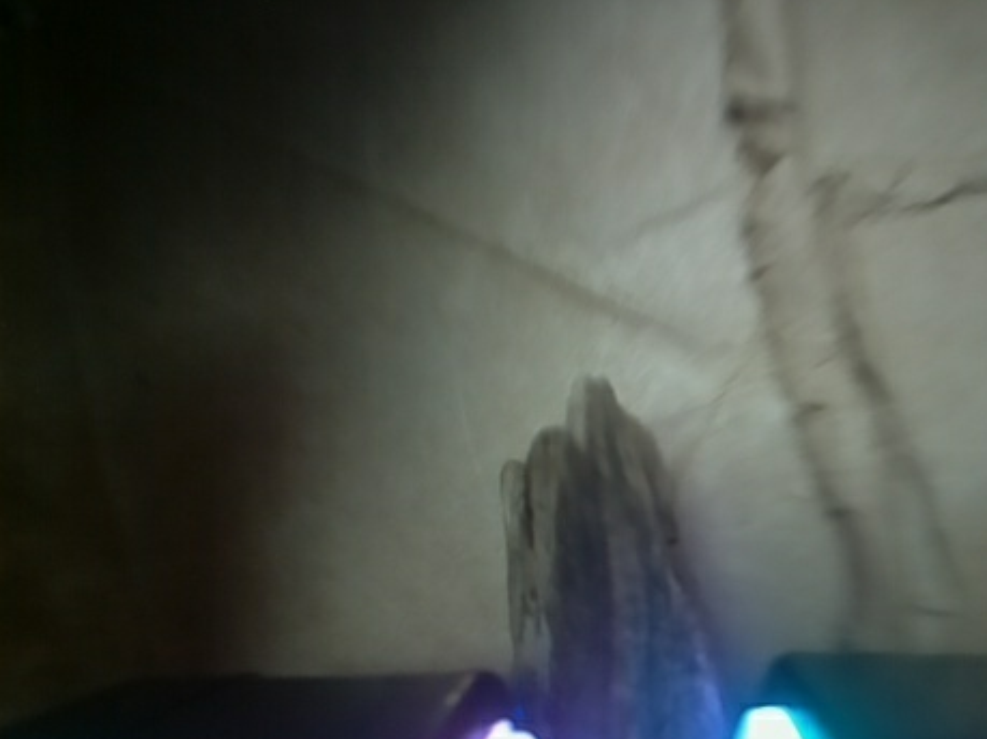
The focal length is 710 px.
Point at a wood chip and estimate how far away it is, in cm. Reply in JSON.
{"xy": [605, 589], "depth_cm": 7.6}
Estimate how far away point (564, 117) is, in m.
0.077
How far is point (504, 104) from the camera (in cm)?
7.8
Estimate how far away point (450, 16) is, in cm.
7.8
